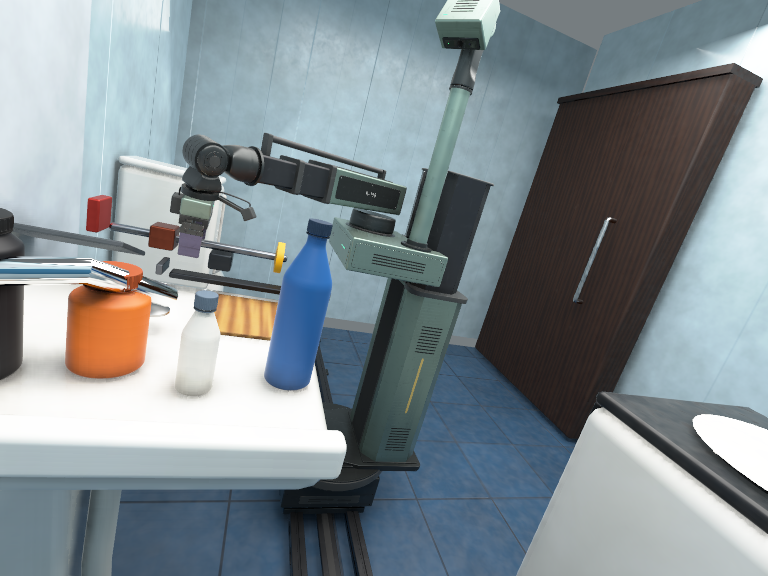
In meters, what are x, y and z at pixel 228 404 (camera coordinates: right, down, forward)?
(-0.195, 0.146, 0.484)

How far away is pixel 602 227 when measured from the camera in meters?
2.203

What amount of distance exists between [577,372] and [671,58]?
1966 millimetres

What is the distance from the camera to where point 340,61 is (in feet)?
8.701

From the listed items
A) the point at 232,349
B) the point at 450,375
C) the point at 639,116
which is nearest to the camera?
the point at 232,349

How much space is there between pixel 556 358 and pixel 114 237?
2487 millimetres

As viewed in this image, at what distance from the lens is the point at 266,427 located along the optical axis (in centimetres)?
42.6

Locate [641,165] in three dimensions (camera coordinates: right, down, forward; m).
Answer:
(1.433, -0.682, 2.147)

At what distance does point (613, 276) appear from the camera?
2.196 meters

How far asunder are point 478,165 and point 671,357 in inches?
75.36

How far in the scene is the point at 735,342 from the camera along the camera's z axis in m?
1.777

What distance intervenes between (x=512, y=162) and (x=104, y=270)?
3279 mm

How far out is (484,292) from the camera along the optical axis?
3554 millimetres

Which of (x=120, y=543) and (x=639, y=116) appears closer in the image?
(x=120, y=543)

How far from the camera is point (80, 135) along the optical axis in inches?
33.58

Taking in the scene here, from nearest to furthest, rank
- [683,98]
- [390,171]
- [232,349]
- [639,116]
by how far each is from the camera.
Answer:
1. [232,349]
2. [683,98]
3. [639,116]
4. [390,171]

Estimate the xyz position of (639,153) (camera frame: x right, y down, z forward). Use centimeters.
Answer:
(143.8, -75.7, 217.1)

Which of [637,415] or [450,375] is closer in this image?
[637,415]

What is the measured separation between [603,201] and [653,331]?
0.811 metres

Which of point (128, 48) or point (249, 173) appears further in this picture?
point (128, 48)

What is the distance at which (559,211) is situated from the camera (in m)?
2.685

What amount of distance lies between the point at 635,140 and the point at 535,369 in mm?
1525

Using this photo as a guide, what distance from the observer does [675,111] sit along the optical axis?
6.606 ft
